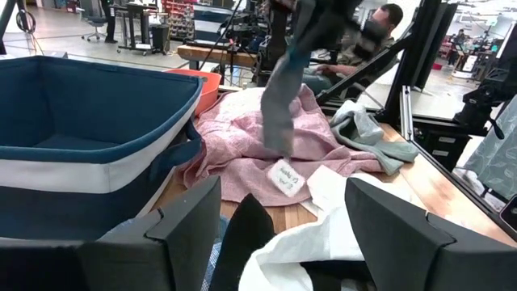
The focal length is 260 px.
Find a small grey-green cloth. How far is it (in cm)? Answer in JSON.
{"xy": [356, 129], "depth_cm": 57.0}
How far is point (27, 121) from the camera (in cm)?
40.9
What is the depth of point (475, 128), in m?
0.76
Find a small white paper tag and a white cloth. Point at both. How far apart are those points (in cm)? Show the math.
Small white paper tag: at (284, 177), depth ≈ 41.9 cm
White cloth: at (321, 241), depth ≈ 20.1 cm
Difference in the image plane ≈ 2.7 cm
Depth difference = 41.9 - 20.1 = 21.8 cm
Distance = √(difference in the image plane² + depth difference²) = √(2.7² + 21.8²) = 22.0 cm
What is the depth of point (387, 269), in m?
0.08
